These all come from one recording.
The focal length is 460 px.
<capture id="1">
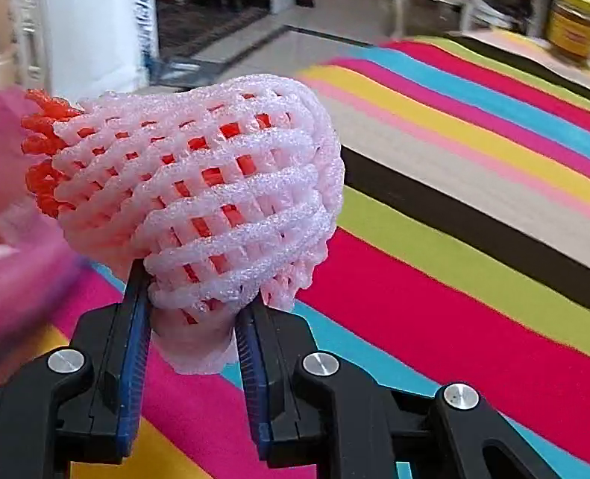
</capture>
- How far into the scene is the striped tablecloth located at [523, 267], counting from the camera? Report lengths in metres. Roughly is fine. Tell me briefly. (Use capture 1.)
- Close to 0.30 metres.
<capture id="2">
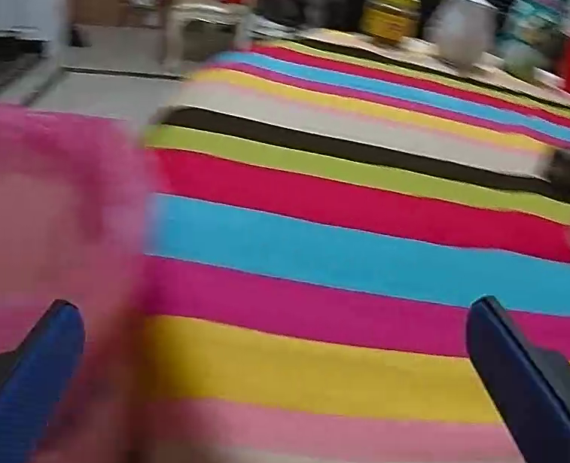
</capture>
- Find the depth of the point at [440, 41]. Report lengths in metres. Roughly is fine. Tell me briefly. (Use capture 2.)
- Somewhere near 0.82 metres.
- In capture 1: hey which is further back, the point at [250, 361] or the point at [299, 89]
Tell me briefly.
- It would be the point at [299, 89].
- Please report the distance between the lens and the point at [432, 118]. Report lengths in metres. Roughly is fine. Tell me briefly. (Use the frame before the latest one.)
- About 0.43 metres from the camera.
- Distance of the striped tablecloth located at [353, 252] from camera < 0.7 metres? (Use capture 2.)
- yes
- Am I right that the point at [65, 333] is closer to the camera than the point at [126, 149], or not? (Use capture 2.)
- yes
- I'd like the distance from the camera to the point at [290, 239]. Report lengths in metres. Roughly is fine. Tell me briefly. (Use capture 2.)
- I'd estimate 0.30 metres.
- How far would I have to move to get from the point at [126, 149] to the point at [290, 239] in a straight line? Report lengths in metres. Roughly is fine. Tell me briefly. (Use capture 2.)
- Estimated: 0.12 metres.
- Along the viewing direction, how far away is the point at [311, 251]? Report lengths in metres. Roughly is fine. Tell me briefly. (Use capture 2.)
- 0.30 metres.
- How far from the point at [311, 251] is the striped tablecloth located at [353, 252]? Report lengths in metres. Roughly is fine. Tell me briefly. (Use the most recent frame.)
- Best guess: 0.03 metres.
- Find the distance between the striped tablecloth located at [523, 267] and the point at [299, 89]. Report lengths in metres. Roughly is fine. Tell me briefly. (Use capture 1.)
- Around 0.25 metres, point to point.
